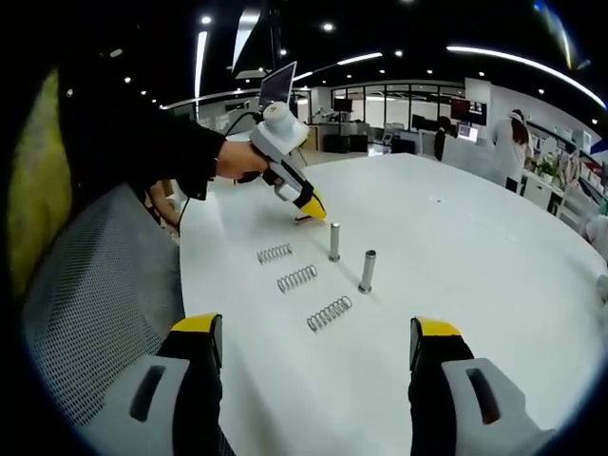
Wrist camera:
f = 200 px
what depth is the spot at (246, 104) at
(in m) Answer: 4.681
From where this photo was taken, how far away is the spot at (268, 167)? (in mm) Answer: 282
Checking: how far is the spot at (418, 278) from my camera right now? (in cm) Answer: 24.4
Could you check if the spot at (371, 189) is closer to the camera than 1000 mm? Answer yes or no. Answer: yes
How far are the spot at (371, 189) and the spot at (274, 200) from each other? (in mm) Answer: 263
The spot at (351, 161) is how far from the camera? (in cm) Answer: 81.7
